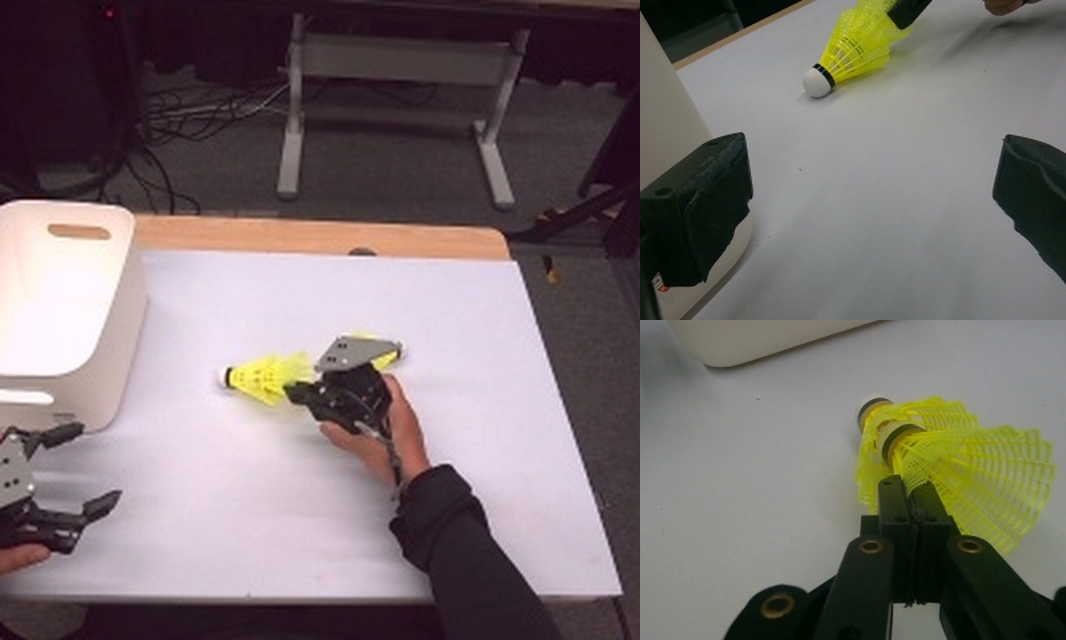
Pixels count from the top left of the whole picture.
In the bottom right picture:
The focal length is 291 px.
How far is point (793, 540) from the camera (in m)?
0.147
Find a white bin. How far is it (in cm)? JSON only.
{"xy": [771, 340], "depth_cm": 24.2}
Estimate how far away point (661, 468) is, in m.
0.182
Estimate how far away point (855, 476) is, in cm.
17.0
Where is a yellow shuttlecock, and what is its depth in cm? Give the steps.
Pixel: (969, 480)
Edges: (861, 440), (1048, 498)
Size in pixels = √((1048 − 861)² + (498 − 440)²) = 196 px
Real size ≈ 10.4 cm
Depth = focal length × real size ÷ size in pixels = 291 × 10.4 ÷ 196 = 15.4 cm
